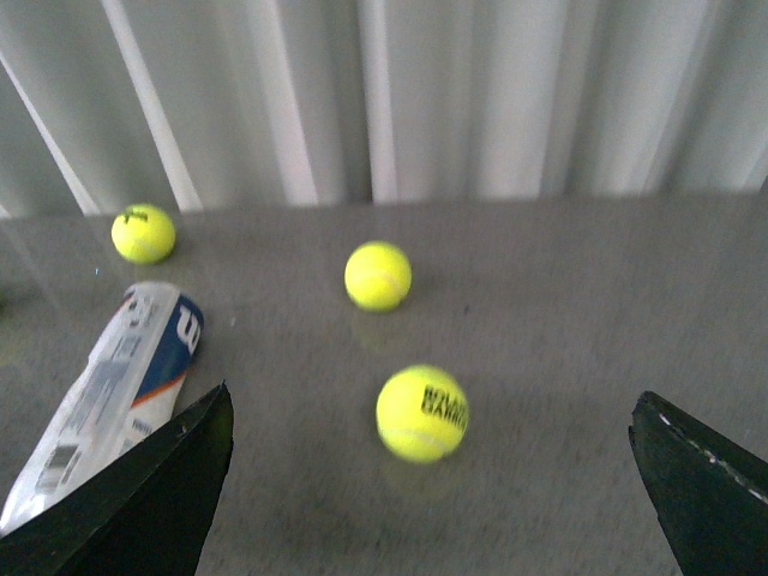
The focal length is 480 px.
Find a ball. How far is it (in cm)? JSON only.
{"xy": [423, 408], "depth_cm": 33.4}
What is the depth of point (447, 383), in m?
0.351
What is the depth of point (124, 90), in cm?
60.7
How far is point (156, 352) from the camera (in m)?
0.385
